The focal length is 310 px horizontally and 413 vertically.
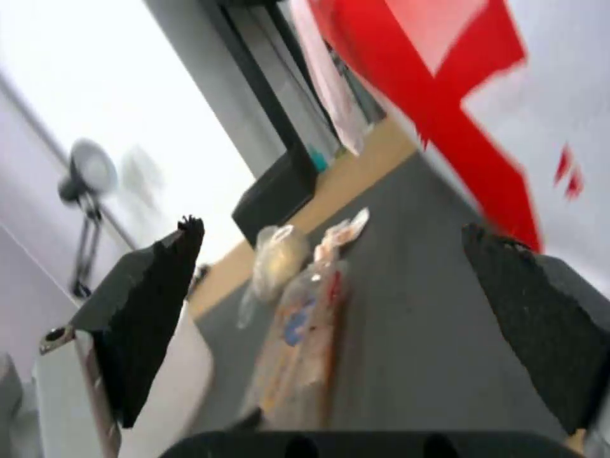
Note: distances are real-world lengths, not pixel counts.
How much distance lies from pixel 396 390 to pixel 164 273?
0.222 meters

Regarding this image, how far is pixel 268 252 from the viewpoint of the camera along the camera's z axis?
20.28 inches

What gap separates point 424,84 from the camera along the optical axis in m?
0.202

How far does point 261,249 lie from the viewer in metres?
0.529

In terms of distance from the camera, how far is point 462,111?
192 millimetres

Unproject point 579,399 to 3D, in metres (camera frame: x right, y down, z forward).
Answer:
(0.067, 0.031, 0.075)

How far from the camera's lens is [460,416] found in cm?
21.1

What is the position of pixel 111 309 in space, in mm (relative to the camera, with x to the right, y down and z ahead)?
(-48, 15, 75)

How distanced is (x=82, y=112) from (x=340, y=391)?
107.4cm

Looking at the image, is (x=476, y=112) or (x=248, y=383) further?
(x=248, y=383)

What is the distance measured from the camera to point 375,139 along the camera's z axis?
0.711 m

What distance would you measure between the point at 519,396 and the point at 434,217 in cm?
19.2

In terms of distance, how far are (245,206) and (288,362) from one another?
0.498 meters

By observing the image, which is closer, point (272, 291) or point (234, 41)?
point (272, 291)

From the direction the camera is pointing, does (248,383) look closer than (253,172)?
Yes

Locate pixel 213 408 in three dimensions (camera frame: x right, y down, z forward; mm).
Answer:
(-128, 189, 430)

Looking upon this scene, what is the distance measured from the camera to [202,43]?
925mm

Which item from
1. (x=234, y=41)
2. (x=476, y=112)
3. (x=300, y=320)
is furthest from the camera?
(x=234, y=41)

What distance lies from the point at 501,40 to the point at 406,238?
23.5cm

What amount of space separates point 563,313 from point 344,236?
1.254 feet

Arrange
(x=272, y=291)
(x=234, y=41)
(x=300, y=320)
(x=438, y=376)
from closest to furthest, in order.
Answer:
(x=438, y=376)
(x=300, y=320)
(x=272, y=291)
(x=234, y=41)

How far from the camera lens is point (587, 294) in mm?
76

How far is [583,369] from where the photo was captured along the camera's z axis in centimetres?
7.3
